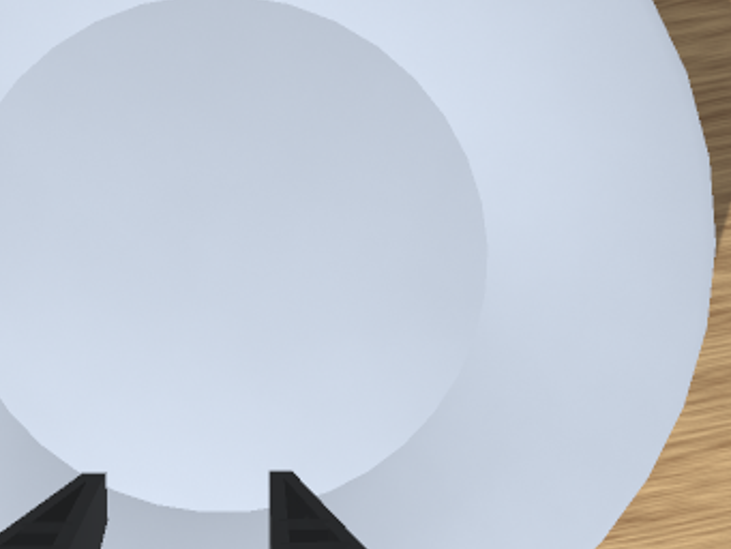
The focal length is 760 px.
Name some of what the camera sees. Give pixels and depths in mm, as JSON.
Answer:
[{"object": "plate", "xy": [215, 202], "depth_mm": 198}]

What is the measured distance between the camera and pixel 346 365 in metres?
0.215

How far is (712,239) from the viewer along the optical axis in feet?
0.659

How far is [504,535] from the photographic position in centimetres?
22.4

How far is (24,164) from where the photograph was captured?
189 millimetres

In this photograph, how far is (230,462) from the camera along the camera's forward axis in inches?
8.68

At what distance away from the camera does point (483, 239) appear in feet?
0.685

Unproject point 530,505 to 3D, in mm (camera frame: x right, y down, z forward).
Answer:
(43, 62, 222)

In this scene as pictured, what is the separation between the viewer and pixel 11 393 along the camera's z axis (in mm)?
208

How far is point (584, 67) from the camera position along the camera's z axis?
188mm
